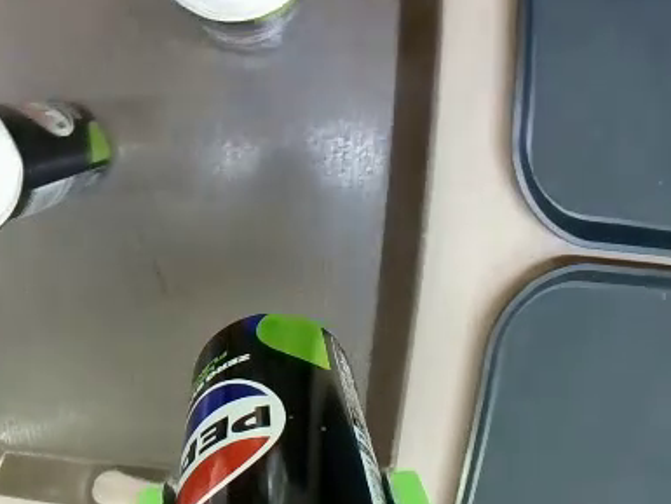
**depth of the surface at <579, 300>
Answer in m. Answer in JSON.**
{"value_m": 0.367}

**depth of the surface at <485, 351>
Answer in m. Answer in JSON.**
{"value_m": 0.367}

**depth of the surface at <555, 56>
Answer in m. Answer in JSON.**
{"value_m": 0.334}

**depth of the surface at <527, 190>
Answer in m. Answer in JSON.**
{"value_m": 0.342}

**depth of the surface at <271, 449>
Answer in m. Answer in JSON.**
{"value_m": 0.141}

